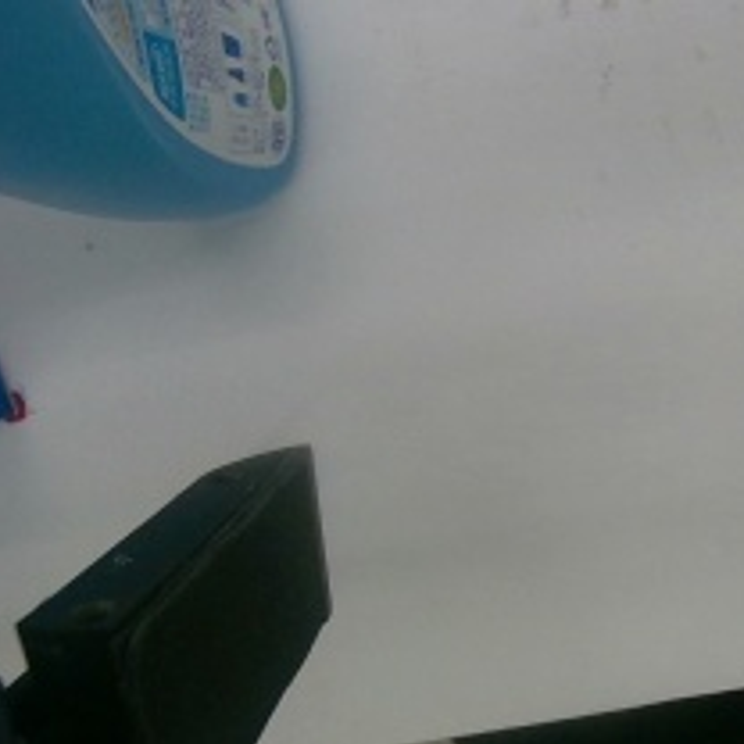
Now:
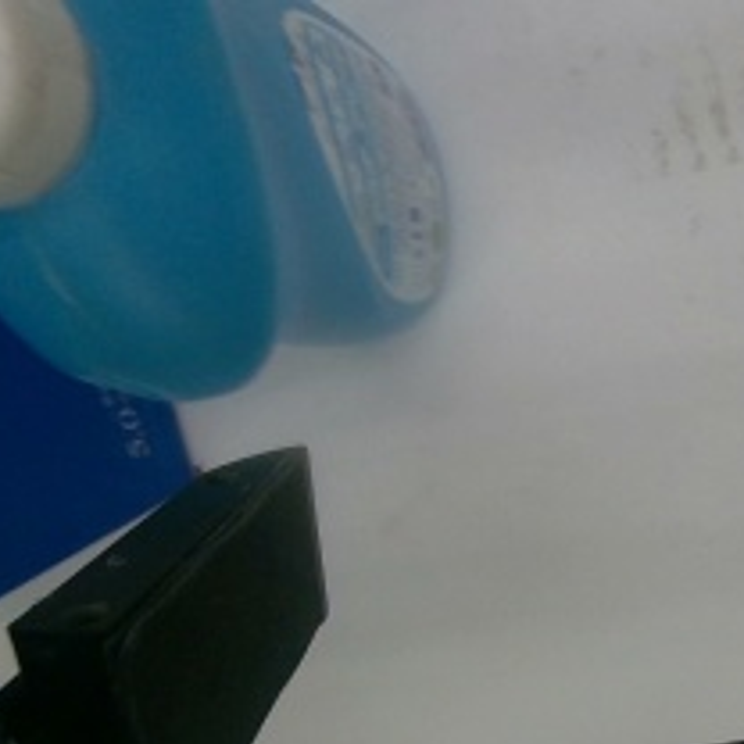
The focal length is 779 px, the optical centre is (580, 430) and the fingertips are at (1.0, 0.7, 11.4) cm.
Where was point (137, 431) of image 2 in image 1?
out of view
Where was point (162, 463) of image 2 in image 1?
out of view
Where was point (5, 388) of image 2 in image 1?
out of view
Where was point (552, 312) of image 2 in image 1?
[436, 189]
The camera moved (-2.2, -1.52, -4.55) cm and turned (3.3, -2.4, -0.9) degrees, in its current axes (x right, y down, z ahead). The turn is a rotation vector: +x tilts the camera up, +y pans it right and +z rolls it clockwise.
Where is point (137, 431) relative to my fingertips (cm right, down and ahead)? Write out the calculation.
Match in image 1: out of view, so can't triangulate
Depth by eye ≈ 24.6 cm
Right of the camera = (x - centre x) × depth / focal length = (137 - 580) × 24.6 / 779 = -14.0 cm
Down from the camera = (y - centre y) × depth / focal length = (431 - 430) × 24.6 / 779 = 0.0 cm
Offset = (right, down, depth) - fingertips = (-14.0, 0.0, 24.6) - (1.0, 0.7, 11.4) = (-15.0, -0.7, 13.2) cm
Between the fingers? no
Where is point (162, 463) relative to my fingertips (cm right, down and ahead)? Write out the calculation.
Match in image 1: out of view, so can't triangulate
Depth by eye ≈ 25.7 cm
Right of the camera = (x - centre x) × depth / focal length = (162 - 580) × 25.7 / 779 = -13.8 cm
Down from the camera = (y - centre y) × depth / focal length = (463 - 430) × 25.7 / 779 = 1.1 cm
Offset = (right, down, depth) - fingertips = (-13.8, 1.1, 25.7) - (1.0, 0.7, 11.4) = (-14.8, 0.4, 14.3) cm
Between the fingers? no
